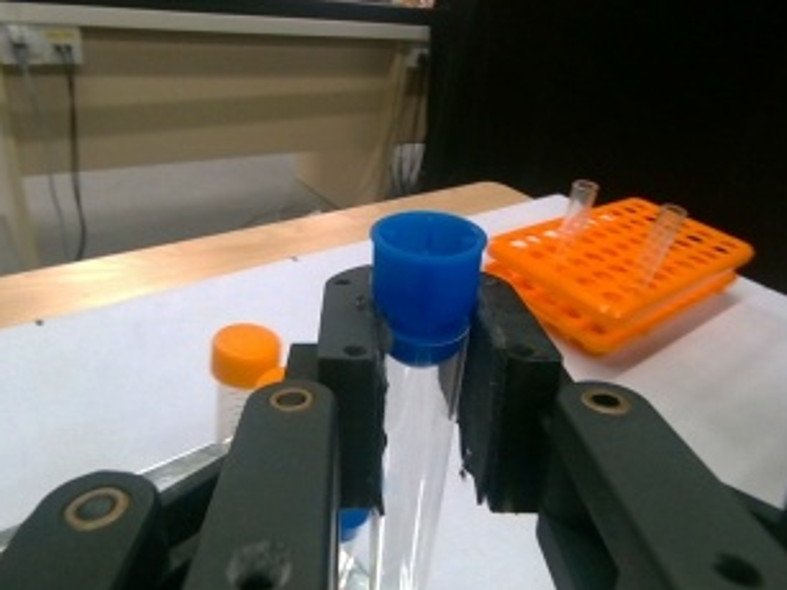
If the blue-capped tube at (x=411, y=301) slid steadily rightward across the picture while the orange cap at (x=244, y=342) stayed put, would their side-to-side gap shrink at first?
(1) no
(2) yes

(1) no

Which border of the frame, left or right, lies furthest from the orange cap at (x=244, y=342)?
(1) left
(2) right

(2) right

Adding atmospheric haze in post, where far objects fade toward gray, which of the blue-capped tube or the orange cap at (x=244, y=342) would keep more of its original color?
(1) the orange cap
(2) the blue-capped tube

(2) the blue-capped tube

